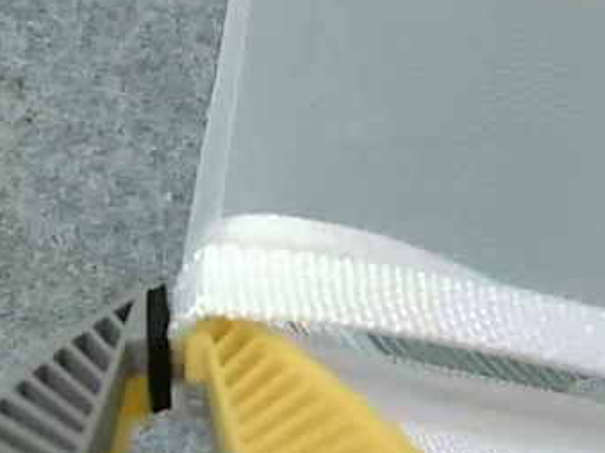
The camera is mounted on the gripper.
Q: What's the z-distance of the spot at pixel <31, 95> from the camera, in centimeters? Round it. Number only.
A: 23
Q: Give me the depth of the spot at pixel <213, 370>. [centimeters] Round it. Number only.
A: 11
Q: What's the distance from my viewpoint to the spot at pixel <477, 396>, in centimeters? Round it. Number only.
A: 14
Q: Measure how far the spot at pixel <31, 95> and the spot at pixel <68, 427> are from each other. [centimeters] Round it. Number only.
A: 16
Q: Which is closer to where the photo was taken from, the spot at pixel <68, 427> or the spot at pixel <468, 75>?
A: spot at pixel <68, 427>
Q: How far is the spot at pixel <589, 200> from me, looking through this camera, in centimeters? Round it. Number only.
A: 23
Q: Report the depth value at the spot at pixel <343, 271>. [centimeters] Round it. Number only.
A: 12
Q: Using depth, how far is the spot at pixel <213, 370> from the spot at pixel <343, 271>, in centimeters? Round it. Number only.
A: 2
